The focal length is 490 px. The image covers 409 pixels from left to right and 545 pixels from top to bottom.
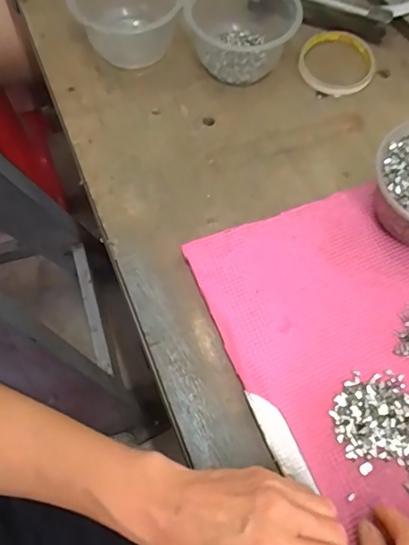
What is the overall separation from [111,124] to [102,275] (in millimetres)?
776

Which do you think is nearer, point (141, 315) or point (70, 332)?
point (141, 315)

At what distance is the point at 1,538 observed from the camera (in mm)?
440

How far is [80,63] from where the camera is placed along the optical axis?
1.776ft

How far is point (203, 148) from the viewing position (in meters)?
0.500

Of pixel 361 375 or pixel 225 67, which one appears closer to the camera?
pixel 361 375

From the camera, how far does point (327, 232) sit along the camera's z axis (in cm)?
44.9

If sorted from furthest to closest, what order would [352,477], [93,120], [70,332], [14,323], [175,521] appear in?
[70,332]
[14,323]
[93,120]
[352,477]
[175,521]

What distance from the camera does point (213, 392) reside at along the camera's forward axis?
391 millimetres

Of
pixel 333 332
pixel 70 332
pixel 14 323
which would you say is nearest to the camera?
pixel 333 332

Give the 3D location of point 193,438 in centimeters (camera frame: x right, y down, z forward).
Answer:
(-0.8, 12.9, 37.5)

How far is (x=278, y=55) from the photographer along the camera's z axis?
0.539 meters

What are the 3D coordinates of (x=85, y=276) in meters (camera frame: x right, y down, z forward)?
(-0.243, 0.010, 1.009)

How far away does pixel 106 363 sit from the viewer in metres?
0.957

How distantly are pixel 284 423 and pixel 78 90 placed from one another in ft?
1.288

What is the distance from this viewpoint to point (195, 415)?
15.06 inches

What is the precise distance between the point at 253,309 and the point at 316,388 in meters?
0.082

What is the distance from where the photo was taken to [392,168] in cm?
41.0

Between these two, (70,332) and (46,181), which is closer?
(70,332)

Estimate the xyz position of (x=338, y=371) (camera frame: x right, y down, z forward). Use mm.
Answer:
(108, 79, 387)

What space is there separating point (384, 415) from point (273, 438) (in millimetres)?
87

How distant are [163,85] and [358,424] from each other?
39.1 cm

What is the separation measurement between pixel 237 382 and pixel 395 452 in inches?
5.09
